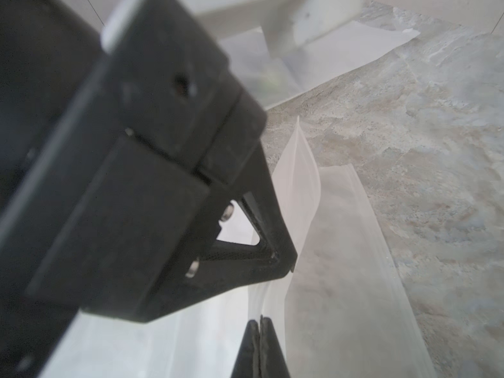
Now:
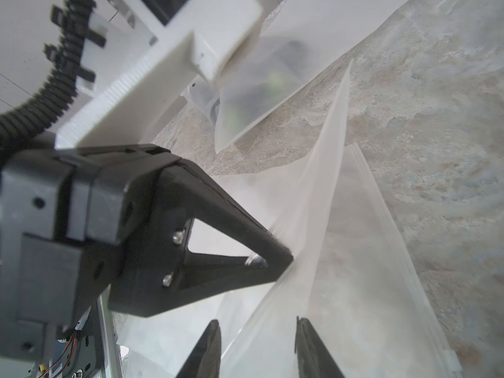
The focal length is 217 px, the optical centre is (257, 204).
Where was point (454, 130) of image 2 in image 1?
[445, 172]
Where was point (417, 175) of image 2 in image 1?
[411, 209]
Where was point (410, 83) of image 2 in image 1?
[404, 119]
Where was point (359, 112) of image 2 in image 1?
[355, 135]
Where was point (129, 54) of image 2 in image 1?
out of view
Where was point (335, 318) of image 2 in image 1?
[320, 362]
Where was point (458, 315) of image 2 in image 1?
[453, 368]
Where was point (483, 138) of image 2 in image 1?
[471, 186]
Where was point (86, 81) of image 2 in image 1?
moved
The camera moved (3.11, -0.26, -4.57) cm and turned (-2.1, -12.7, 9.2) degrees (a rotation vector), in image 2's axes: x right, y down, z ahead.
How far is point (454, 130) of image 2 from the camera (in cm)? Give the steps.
Match in image 1: (445, 172)
Lens distortion: small
Corrected for the turn = (445, 172) rotated by (2.1, 12.7, -9.2) degrees = (542, 111)
Parallax in x = 542 − 454 = 88 px
Pixels from centre = 542 − 257 = 285 px
Depth = (focal length × move right − pixels from centre × move ahead) / parallax = (217 × 3.11 − 285 × (-4.57)) / 88 = (674.87 − (-1302.45)) / 88 = 1977.32 / 88 = 22.5 cm
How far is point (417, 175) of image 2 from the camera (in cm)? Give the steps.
Match in image 1: (411, 209)
Lens distortion: small
Corrected for the turn = (411, 209) rotated by (2.1, 12.7, -9.2) degrees = (497, 167)
Parallax in x = 497 − 417 = 80 px
Pixels from centre = 497 − 257 = 240 px
Depth = (focal length × move right − pixels from centre × move ahead) / parallax = (217 × 3.11 − 240 × (-4.57)) / 80 = (674.87 − (-1096.8)) / 80 = 1771.67 / 80 = 22.1 cm
